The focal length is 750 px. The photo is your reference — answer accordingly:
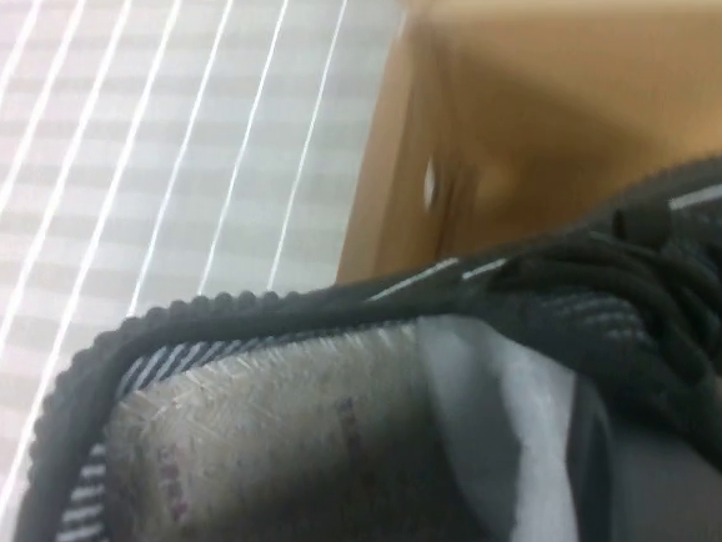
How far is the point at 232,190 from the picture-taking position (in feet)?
1.75

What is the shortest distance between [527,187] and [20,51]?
1.615 feet

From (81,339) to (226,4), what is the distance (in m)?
0.30

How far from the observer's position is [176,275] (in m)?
0.52

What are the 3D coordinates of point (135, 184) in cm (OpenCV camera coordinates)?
(-17.1, -6.6, 56.8)

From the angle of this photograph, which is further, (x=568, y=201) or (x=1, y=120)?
(x=1, y=120)

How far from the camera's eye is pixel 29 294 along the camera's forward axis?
560 millimetres

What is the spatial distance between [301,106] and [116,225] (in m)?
0.16

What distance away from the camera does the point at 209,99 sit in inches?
22.80

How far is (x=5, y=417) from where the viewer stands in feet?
1.71

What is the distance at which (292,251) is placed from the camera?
19.51 inches

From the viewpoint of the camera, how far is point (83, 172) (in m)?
0.59

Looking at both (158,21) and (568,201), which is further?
(158,21)

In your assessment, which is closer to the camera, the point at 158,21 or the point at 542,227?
the point at 542,227

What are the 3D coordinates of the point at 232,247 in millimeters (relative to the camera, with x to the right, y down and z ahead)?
(-88, -16, 512)

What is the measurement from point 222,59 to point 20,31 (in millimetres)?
234

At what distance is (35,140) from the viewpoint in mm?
624

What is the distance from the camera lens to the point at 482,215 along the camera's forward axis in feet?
1.48

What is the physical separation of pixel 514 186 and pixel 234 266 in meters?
0.19

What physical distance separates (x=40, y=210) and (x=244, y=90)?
0.615 ft

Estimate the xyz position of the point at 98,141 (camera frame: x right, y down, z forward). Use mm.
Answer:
(-210, -103, 599)
